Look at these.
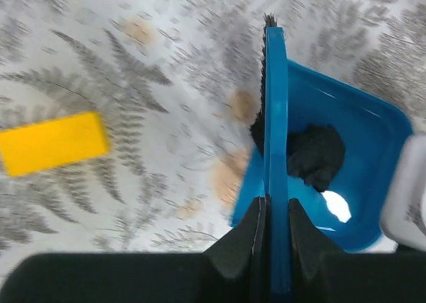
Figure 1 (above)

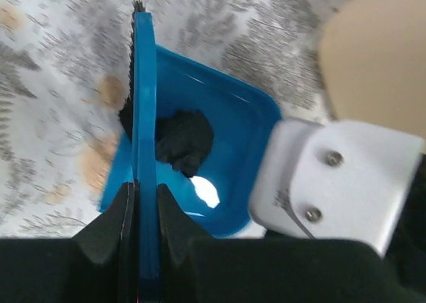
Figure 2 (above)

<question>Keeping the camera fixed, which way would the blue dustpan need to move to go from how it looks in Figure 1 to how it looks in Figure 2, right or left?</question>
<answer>Left</answer>
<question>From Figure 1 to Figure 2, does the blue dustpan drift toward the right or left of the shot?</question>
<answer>Left</answer>
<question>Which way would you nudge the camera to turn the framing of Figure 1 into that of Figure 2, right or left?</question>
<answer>Right</answer>
